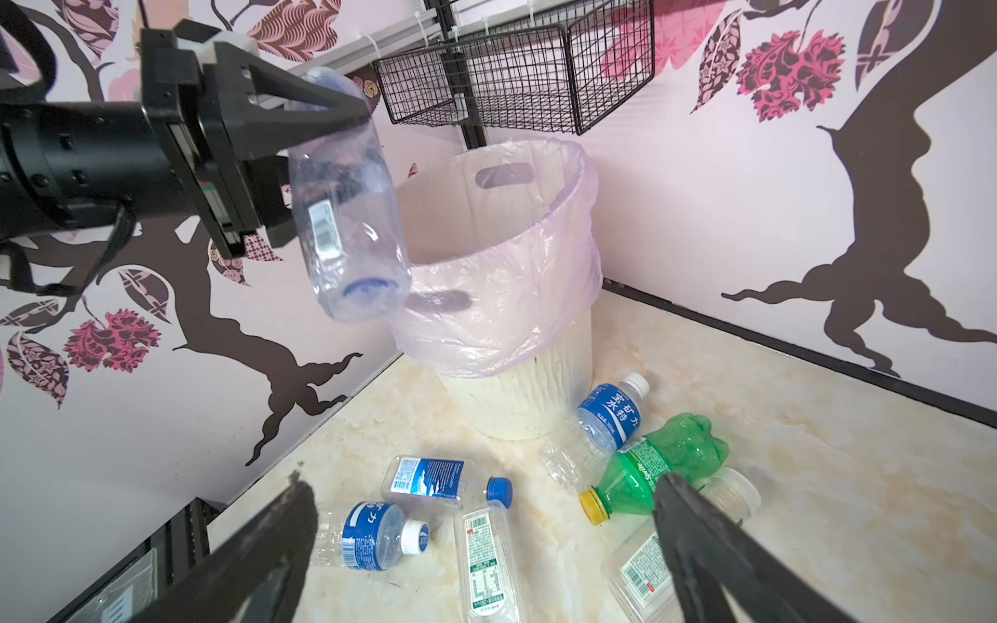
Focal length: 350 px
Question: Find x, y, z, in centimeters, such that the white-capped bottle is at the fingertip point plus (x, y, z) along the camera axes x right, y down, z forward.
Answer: 13.6, 17.6, 20.4

